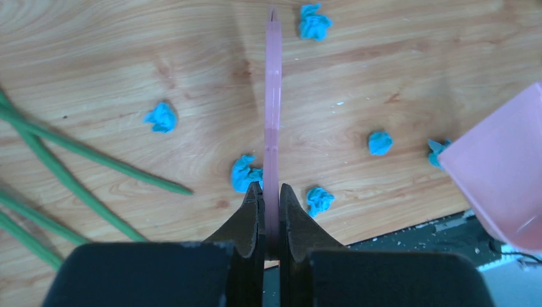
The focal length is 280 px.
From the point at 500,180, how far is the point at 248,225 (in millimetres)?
294

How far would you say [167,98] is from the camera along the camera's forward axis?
12.22 inches

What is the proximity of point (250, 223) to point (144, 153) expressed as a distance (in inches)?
10.85

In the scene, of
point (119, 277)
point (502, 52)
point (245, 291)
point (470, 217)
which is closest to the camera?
point (119, 277)

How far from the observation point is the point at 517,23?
0.369 metres

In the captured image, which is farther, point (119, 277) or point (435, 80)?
point (435, 80)

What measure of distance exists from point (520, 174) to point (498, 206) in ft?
0.127

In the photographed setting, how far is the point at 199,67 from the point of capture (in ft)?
1.010

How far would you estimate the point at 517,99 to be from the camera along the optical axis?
0.268 m

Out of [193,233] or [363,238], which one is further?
[363,238]

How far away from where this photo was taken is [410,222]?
42.7 centimetres

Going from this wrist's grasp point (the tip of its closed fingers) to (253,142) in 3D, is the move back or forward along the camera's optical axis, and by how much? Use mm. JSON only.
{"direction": "forward", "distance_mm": 194}

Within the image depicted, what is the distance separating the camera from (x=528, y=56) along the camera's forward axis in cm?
38.6

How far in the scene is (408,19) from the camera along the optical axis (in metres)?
0.339

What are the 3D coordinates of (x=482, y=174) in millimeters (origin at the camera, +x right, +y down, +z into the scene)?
(204, 19, 269)

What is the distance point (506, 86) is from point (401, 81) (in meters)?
0.171

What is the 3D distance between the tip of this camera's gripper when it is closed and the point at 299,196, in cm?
23.3

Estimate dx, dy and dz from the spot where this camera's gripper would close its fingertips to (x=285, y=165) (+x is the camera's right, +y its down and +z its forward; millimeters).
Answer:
(14, -5, 211)

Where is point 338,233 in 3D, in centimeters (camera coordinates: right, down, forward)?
(9.2, 11.3, 40.6)

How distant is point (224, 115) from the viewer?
328 millimetres

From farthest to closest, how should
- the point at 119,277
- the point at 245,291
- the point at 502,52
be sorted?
the point at 502,52
the point at 245,291
the point at 119,277

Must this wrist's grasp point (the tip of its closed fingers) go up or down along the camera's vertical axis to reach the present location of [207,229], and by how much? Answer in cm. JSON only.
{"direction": "down", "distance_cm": 7.9}

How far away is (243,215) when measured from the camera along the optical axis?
9.7cm

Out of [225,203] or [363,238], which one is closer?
[225,203]

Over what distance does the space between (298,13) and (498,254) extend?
518 millimetres

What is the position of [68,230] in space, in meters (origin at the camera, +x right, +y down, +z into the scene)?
(-0.247, 0.088, 0.324)

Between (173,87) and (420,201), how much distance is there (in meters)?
0.382
